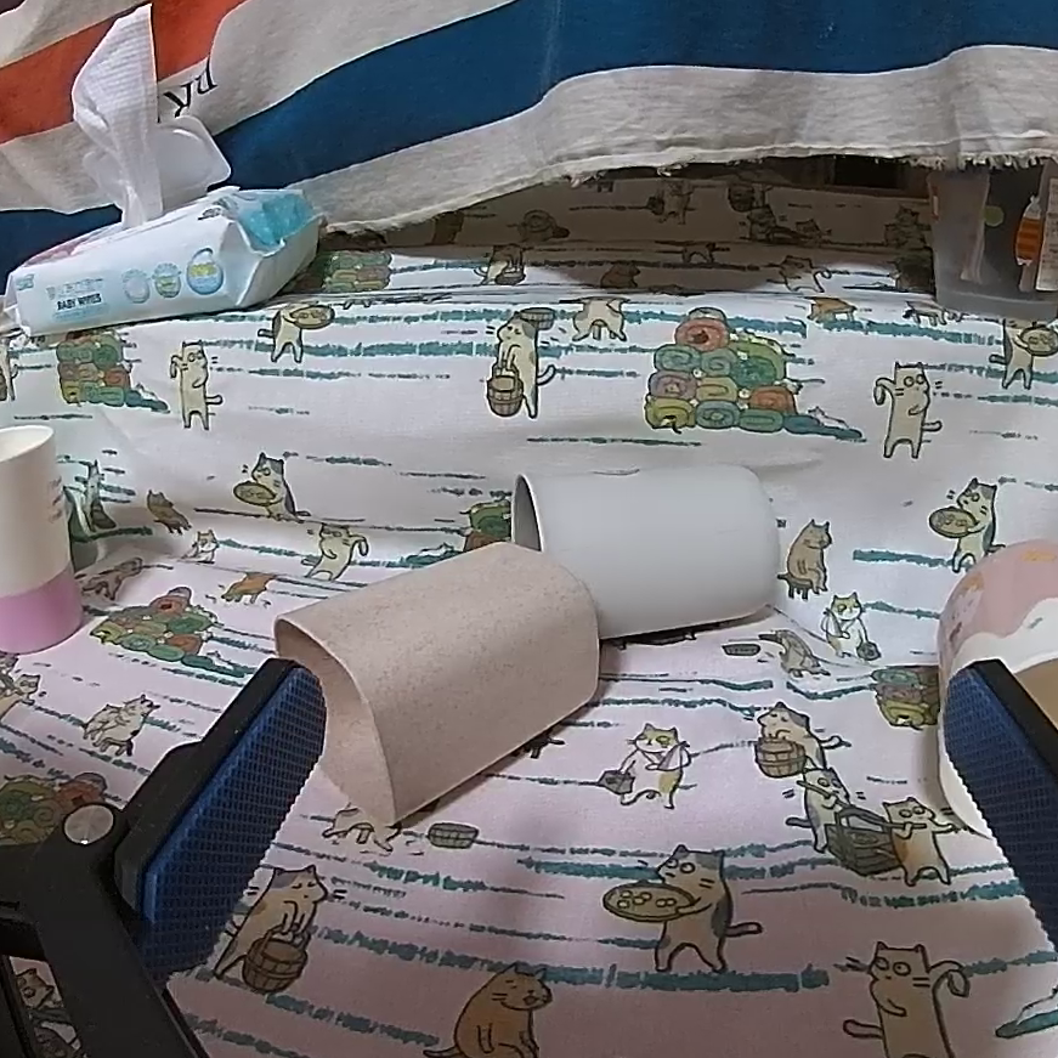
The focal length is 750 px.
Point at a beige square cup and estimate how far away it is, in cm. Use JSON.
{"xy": [443, 667], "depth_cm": 22.3}
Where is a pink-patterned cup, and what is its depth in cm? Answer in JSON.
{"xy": [1037, 606], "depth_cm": 21.1}
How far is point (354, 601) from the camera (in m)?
0.237
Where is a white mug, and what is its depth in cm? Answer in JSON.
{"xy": [667, 547], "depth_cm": 31.6}
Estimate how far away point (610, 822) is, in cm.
22.7
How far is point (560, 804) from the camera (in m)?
0.236
